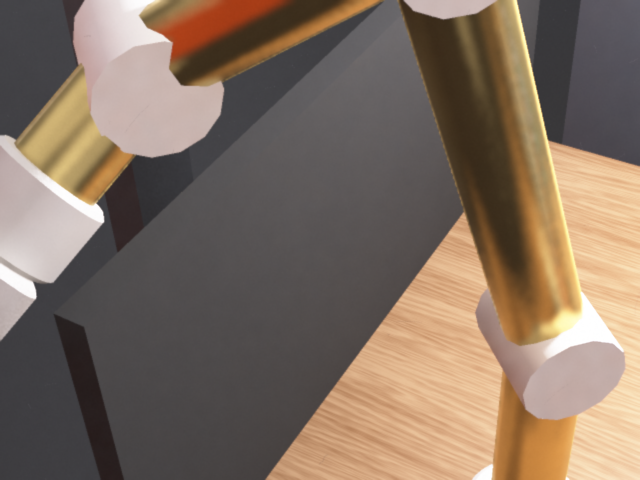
> How far back from the lens is the spot at pixel 31,319?
A: 4.117 m
B: 7.695 m
C: 14.385 m
D: 2.202 m
D
> depth of the spot at pixel 462,447
A: 1.247 m
B: 2.904 m
C: 0.817 m
D: 1.903 m
C
> Please report the distance between the lens and the spot at pixel 199,45.
A: 0.482 m
B: 0.892 m
C: 1.654 m
A
> What distance separates the spot at pixel 438,421 from the camera?
A: 0.837 m
B: 0.382 m
C: 4.031 m
D: 1.837 m
A
